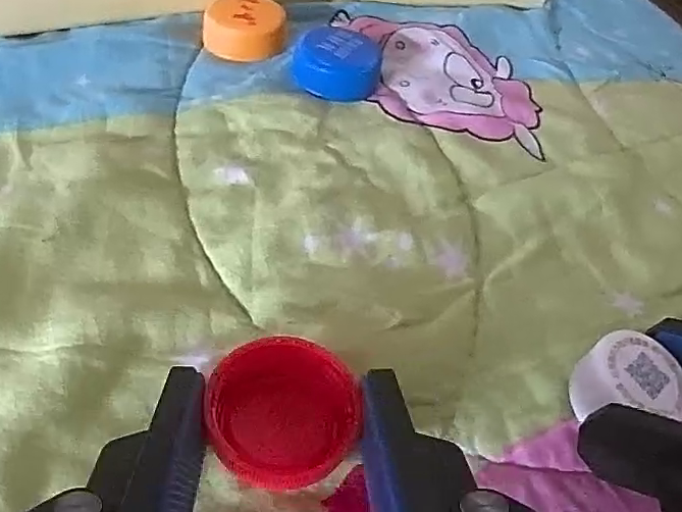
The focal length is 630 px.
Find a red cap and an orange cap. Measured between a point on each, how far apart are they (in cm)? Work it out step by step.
Red cap: pixel (284, 406), depth ≈ 12.1 cm
Orange cap: pixel (245, 29), depth ≈ 20.8 cm
Gap across the image ≈ 10.3 cm
Depth gap = 20.8 − 12.1 = 8.7 cm
Total distance = √(gap across the image² + depth gap²) = √(10.3² + 8.7²) = 13.5 cm
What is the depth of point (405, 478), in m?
0.087
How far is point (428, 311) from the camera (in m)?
0.151
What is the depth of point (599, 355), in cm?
12.9
